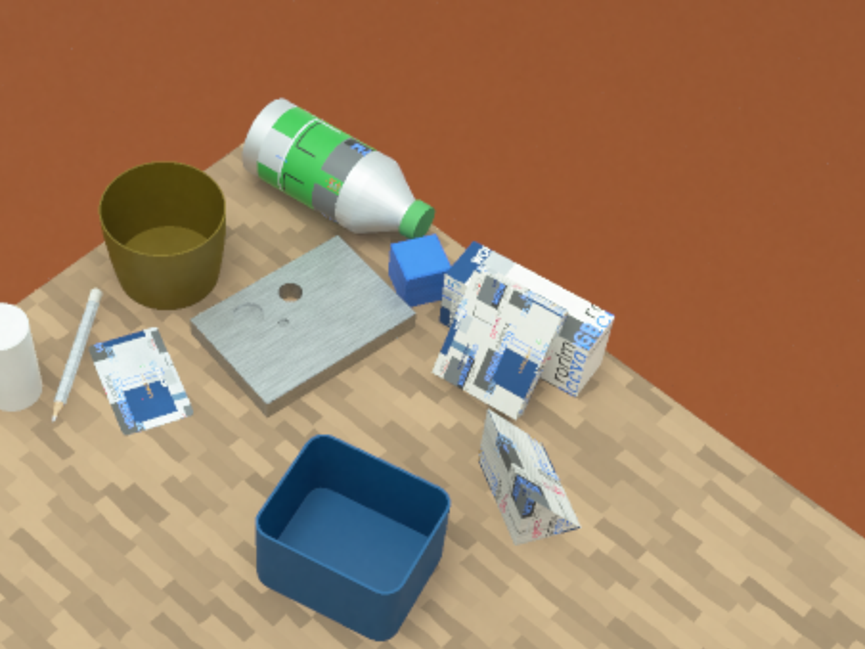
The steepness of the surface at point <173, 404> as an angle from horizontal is 0 degrees.
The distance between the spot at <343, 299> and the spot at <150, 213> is 6.6 inches.
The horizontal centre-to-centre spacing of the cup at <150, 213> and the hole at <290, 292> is 3.9 inches.
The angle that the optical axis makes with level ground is 52 degrees.
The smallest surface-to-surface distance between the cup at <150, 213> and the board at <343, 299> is 0.7 inches.
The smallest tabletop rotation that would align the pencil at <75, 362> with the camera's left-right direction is 82 degrees.
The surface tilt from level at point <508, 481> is 89 degrees.
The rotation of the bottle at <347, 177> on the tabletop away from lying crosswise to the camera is 34 degrees.
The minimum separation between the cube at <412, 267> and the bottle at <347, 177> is 0.2 inches.
